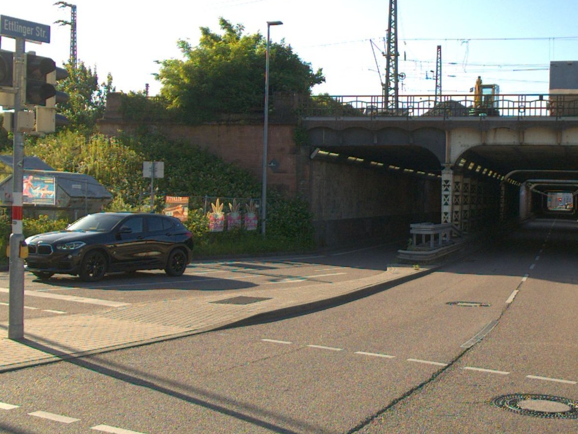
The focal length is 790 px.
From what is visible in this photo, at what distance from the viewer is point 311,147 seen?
3549 centimetres

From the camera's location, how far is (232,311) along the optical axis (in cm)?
1185

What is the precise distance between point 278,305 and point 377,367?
474 cm

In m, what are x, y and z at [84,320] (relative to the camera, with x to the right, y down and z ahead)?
(-2.87, 1.38, 11.43)

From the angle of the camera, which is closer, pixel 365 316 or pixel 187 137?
pixel 365 316

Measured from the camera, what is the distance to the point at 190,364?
27.0ft

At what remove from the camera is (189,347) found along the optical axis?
9165mm

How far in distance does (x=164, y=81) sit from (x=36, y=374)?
1369 inches

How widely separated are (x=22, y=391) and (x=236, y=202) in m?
23.8

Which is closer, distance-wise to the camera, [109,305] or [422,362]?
[422,362]

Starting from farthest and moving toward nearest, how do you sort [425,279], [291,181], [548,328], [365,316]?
[291,181] → [425,279] → [365,316] → [548,328]

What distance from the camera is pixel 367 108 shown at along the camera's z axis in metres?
39.7

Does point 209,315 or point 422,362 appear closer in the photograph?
point 422,362

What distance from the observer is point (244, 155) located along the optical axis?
3604cm

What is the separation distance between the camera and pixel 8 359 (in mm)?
8291

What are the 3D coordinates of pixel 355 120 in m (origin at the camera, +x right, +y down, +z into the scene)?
(2.94, -4.06, 34.47)

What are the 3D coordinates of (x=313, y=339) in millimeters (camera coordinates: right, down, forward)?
(315, 1473, 9942)

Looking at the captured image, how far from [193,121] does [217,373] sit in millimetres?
29472

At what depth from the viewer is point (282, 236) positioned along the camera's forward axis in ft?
107

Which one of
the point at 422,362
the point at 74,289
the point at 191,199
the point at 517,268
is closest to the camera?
the point at 422,362

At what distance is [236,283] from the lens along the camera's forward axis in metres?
18.7

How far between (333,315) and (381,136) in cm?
2275

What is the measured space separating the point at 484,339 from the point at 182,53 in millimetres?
28071
